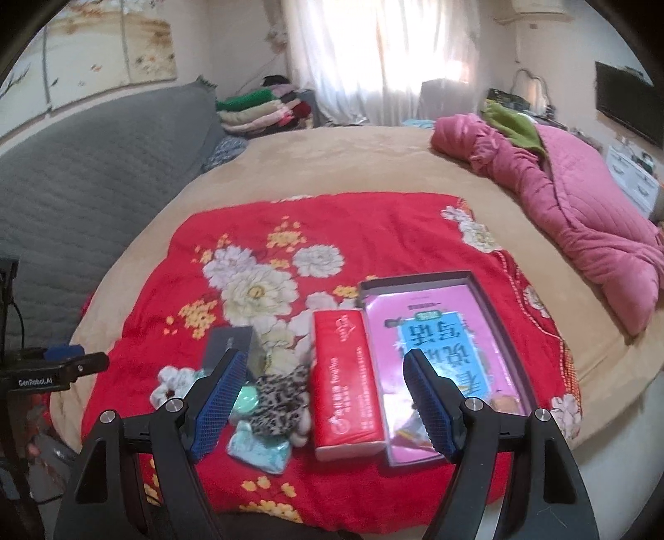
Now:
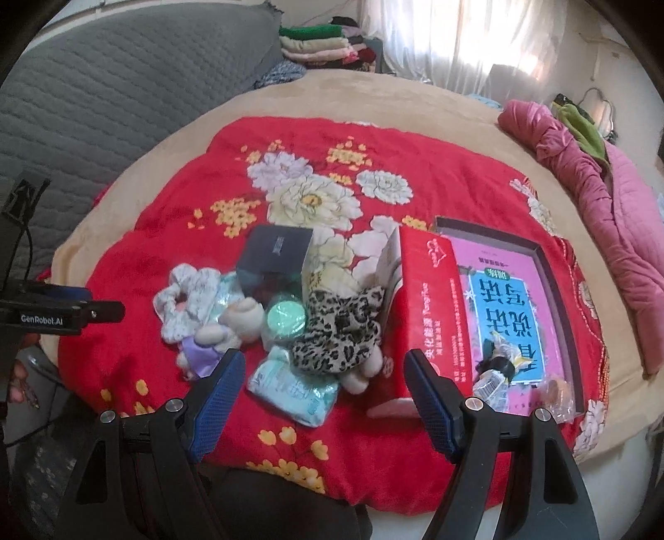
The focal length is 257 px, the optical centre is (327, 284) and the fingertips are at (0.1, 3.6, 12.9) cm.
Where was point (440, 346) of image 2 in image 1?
[348, 405]
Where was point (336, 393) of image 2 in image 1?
[290, 448]
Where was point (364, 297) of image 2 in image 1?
[291, 377]
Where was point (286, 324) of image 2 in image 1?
[244, 404]
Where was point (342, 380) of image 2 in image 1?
[290, 438]
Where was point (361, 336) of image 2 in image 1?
[293, 406]
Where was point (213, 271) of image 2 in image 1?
[189, 370]
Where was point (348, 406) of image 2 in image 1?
[301, 455]
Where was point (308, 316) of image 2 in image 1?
[258, 396]
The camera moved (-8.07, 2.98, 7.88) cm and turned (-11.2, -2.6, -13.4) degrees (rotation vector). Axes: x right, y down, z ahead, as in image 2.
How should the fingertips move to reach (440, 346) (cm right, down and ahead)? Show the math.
Same point in image 1: (348, 405)
Lens distortion: too large to triangulate
Depth ≈ 18.6 cm
Right of the camera ≈ 9.0 cm
Down from the camera ≈ 5.0 cm
From the fingertips = (right, down, depth) - fingertips = (9.0, 5.0, 18.6) - (0.1, 3.6, 12.9) = (8.9, 1.4, 5.7) cm
Is that point where the fingertips would close? no
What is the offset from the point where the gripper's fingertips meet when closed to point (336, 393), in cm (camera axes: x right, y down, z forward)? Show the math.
Same point in image 1: (290, 448)
Lens distortion: too large to triangulate
Depth ≈ 22.0 cm
Right of the camera ≈ 0.9 cm
Down from the camera ≈ 10.0 cm
From the fingertips = (right, down, depth) - fingertips = (0.9, 10.0, 22.0) - (0.1, 3.6, 12.9) = (0.8, 6.4, 9.1) cm
Is that point where the fingertips would close? no
